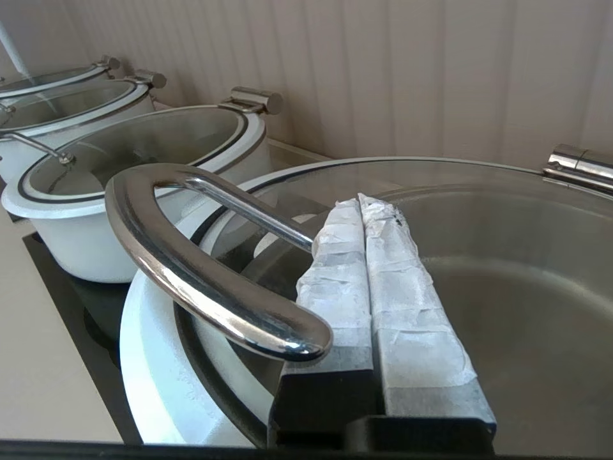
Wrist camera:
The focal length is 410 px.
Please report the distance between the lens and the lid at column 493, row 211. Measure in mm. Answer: Estimated at 292 millimeters.
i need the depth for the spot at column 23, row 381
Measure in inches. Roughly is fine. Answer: Somewhere near 16 inches.
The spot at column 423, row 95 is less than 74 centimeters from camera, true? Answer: Yep
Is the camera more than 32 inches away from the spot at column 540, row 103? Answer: Nope
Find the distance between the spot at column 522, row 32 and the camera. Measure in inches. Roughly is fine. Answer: The camera is 14 inches from the spot at column 522, row 32.
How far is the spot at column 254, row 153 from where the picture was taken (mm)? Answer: Approximately 524 millimeters.
